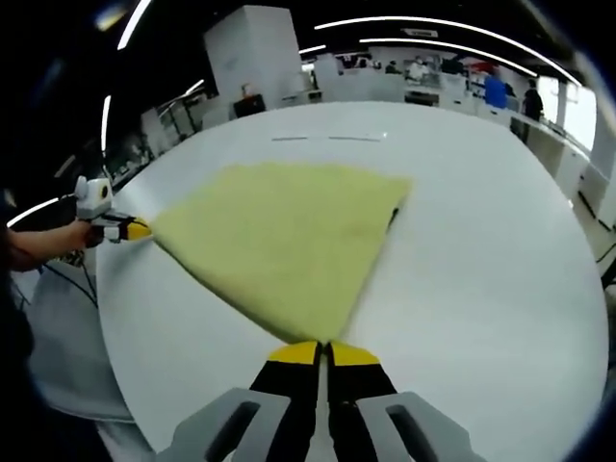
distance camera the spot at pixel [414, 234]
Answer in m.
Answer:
Around 0.175 meters.
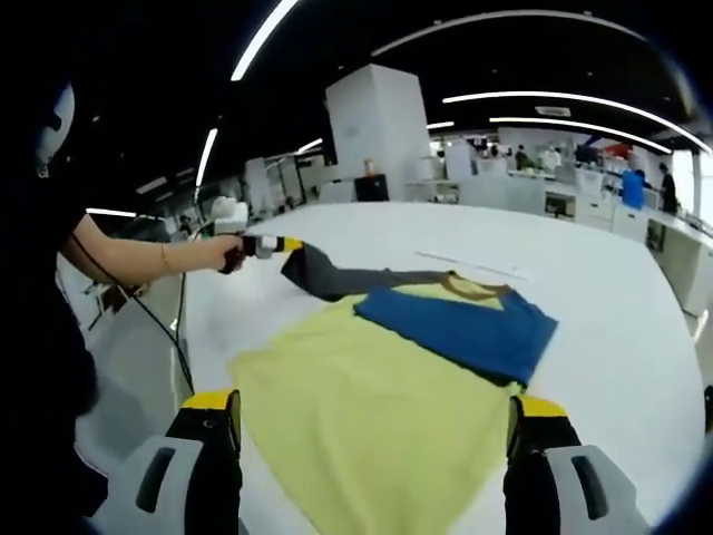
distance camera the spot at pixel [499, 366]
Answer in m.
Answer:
Around 0.233 meters.
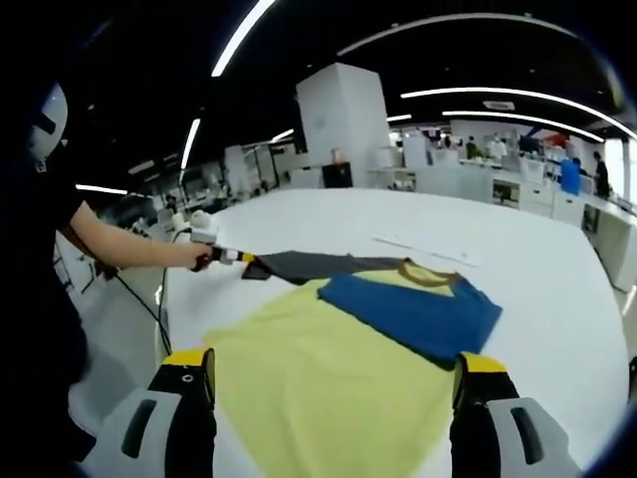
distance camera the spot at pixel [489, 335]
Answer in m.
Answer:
Around 0.223 meters.
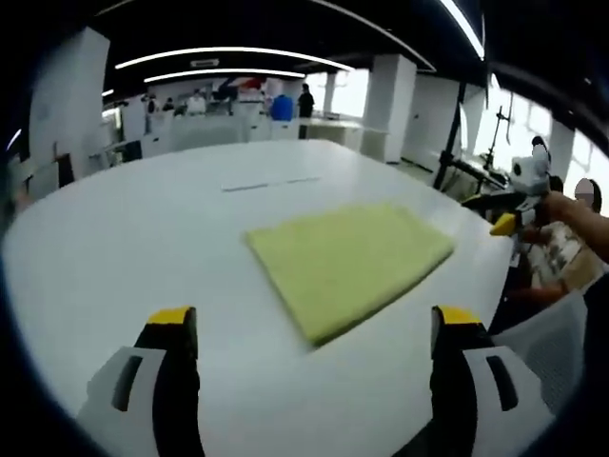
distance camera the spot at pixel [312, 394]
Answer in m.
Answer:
Around 0.137 meters.
